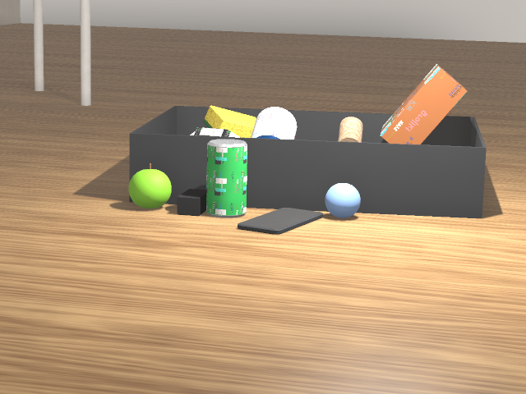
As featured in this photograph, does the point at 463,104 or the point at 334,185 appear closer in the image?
the point at 334,185

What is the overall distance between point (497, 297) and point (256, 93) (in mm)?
2279

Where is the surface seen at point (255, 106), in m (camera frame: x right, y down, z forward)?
(-0.022, -0.259, 3.459)

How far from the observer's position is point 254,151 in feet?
6.725

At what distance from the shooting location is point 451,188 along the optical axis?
6.631 ft

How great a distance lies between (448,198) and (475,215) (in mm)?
54

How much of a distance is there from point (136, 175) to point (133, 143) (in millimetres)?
71

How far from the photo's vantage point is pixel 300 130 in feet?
7.982

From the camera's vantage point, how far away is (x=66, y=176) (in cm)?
231.7

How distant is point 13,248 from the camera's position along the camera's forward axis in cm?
175.4

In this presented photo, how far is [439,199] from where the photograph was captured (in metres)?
2.027

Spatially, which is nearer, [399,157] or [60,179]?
[399,157]

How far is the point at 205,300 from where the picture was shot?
1514mm

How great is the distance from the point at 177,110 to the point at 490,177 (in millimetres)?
639

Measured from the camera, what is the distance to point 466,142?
239.7 centimetres

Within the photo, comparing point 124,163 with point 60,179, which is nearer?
point 60,179

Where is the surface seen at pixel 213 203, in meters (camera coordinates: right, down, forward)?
(-0.081, 0.011, 1.986)
